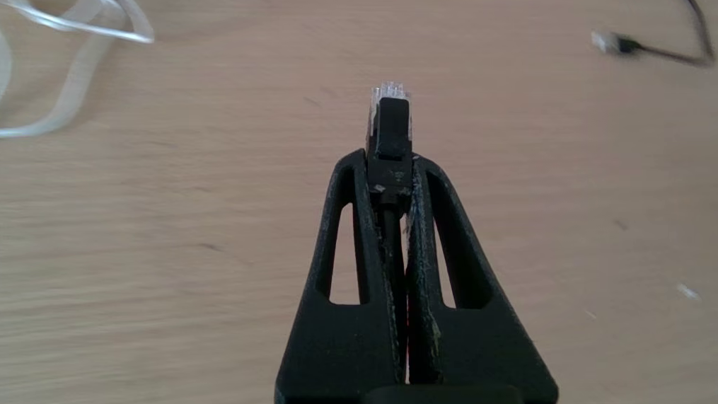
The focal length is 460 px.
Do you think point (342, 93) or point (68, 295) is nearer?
point (68, 295)

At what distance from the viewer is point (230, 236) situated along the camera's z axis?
268mm

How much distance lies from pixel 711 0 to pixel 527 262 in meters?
0.32

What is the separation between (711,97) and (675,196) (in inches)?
4.22

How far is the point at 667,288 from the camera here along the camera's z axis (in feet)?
1.05

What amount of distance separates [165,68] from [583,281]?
305mm

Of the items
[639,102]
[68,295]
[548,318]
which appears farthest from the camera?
[639,102]

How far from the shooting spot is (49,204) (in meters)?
0.25

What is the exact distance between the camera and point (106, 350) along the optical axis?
0.788 feet

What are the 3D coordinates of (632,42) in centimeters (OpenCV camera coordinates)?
(22.5, -13.1, 37.5)

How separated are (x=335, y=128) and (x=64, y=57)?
0.17m

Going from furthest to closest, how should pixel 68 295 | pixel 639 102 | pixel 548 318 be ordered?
pixel 639 102, pixel 548 318, pixel 68 295

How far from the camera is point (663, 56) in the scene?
384 millimetres

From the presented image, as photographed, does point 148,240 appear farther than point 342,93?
No

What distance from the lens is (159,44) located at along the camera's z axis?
287 mm

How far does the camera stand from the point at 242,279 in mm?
264

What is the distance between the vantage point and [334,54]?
12.33 inches

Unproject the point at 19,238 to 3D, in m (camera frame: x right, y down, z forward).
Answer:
(-0.185, 0.020, 0.243)

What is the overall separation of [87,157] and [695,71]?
0.47m

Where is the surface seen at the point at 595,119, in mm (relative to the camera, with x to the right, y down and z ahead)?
(180, -63, 350)

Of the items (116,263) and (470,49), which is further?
(470,49)

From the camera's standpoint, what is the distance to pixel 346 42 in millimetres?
317

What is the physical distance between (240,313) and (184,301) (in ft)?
0.10
